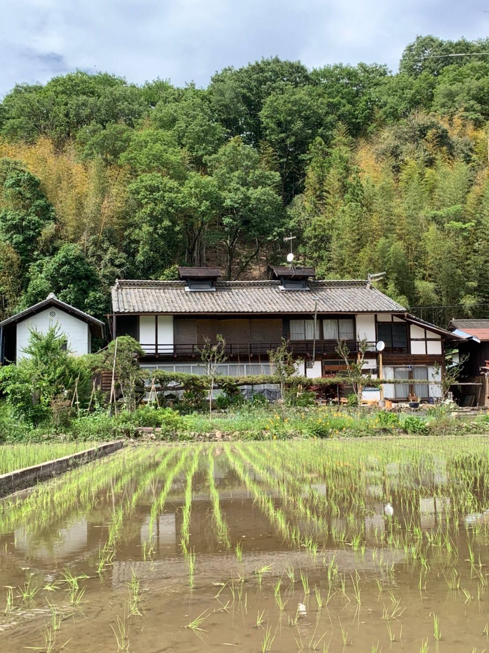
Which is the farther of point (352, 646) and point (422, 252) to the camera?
point (422, 252)

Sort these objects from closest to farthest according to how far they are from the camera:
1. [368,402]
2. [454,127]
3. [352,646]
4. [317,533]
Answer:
[352,646], [317,533], [368,402], [454,127]

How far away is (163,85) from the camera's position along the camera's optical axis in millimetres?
44250

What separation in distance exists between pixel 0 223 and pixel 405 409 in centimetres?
2026

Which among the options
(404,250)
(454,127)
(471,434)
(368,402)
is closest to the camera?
(471,434)

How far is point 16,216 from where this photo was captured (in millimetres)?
26203

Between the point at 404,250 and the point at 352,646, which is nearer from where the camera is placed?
the point at 352,646

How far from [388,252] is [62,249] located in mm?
15181

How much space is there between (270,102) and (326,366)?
24.2m

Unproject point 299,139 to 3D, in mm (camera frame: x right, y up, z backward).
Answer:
(4054, 13679, -40000)

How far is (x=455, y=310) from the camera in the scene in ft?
87.3

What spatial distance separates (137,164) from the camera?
31562 millimetres

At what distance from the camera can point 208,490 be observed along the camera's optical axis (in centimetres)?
705

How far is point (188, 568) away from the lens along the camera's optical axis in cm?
397

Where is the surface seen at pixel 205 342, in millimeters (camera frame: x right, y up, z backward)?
(-1667, -688, -23328)

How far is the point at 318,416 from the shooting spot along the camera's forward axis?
15.0m

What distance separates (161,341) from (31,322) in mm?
5239

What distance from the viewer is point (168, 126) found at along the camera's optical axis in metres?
36.9

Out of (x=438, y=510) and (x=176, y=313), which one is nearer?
(x=438, y=510)

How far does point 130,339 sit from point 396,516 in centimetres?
1218

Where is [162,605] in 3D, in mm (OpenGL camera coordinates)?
(-498, -1690, -3309)

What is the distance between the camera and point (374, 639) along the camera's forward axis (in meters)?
2.87

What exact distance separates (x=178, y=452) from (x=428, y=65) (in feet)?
144
